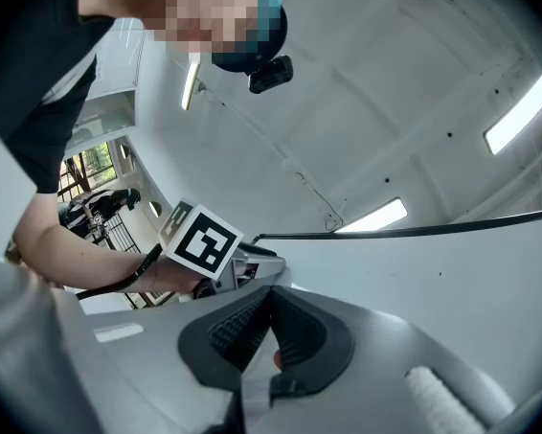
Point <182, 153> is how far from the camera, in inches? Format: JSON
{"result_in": 113.8}
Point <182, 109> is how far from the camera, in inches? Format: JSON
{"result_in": 103.2}
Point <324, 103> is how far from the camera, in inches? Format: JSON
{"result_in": 67.0}
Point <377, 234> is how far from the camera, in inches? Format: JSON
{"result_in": 9.3}
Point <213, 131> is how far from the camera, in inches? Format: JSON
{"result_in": 113.3}
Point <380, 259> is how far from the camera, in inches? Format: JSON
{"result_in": 7.4}
